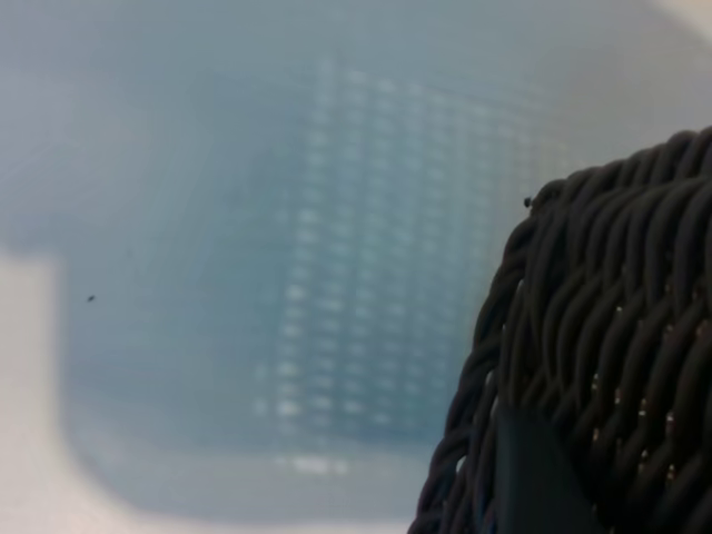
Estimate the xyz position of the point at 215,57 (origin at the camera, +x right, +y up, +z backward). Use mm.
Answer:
(-45, 60, -176)

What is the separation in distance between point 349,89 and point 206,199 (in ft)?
0.198

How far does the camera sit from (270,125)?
186 millimetres

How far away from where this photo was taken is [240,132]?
0.183 metres

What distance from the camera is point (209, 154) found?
0.588ft

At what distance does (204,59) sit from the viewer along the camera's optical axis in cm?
17.5

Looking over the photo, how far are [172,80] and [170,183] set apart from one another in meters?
0.030

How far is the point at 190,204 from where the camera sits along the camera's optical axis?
178 mm

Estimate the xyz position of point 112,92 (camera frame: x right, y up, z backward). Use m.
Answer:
(-0.071, 0.045, -0.164)

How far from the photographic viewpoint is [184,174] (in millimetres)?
176

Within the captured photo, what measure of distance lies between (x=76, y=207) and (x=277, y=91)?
0.070 meters

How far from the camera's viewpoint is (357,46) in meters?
0.193

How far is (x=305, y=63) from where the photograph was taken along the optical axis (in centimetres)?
18.9

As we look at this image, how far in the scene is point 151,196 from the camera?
173mm

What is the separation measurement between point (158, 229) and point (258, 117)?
0.047 m

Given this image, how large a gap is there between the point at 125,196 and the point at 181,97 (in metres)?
0.034

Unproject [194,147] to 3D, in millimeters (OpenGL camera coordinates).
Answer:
(-52, 32, -177)
